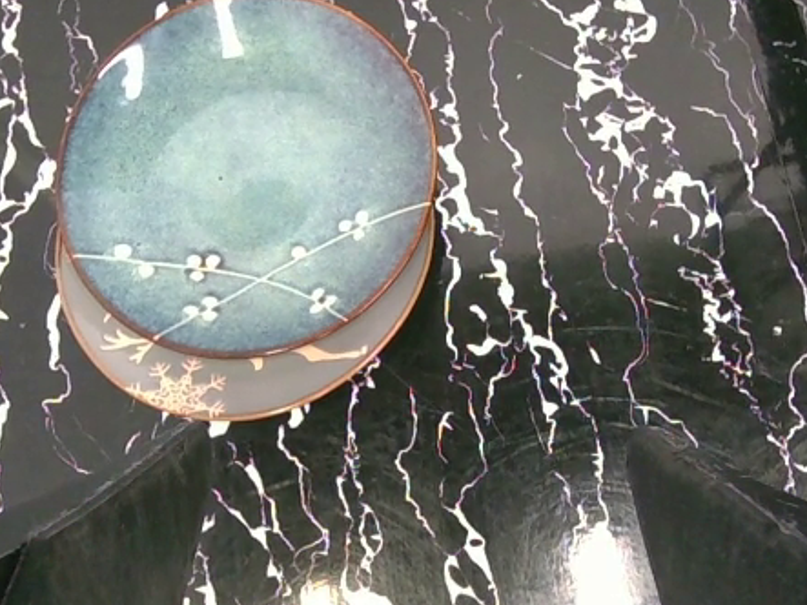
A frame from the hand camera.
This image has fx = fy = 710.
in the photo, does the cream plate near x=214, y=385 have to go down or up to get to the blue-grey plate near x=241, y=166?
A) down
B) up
B

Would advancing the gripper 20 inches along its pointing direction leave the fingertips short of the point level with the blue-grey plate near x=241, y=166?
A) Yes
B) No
B

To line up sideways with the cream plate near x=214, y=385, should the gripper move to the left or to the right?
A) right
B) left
B

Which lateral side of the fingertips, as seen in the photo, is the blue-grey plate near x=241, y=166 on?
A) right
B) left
B

